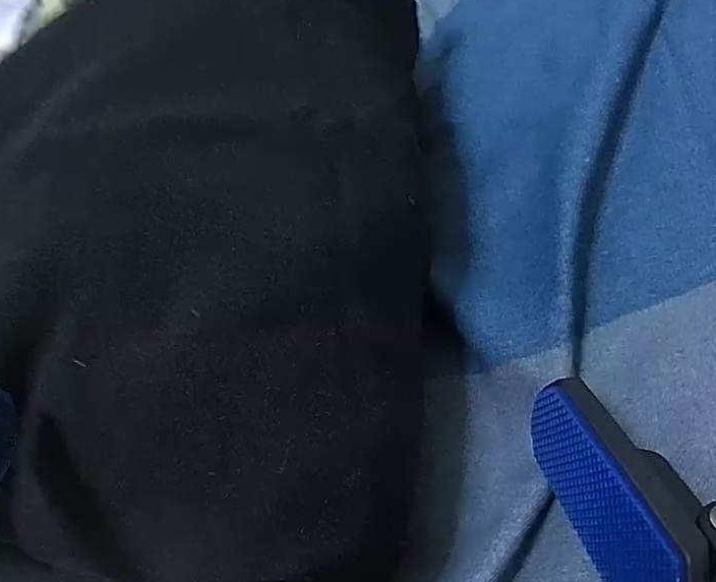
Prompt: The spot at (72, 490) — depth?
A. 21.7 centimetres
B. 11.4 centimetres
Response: B

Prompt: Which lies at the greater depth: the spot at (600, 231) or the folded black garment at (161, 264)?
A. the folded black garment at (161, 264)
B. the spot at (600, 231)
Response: B

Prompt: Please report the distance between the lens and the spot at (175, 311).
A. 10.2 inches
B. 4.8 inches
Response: B

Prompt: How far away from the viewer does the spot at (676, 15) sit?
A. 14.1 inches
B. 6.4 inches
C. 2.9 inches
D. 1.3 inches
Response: B

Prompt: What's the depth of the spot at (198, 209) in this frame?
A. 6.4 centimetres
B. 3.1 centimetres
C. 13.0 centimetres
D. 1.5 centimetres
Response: C

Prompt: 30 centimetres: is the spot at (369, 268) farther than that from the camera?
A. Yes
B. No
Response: B

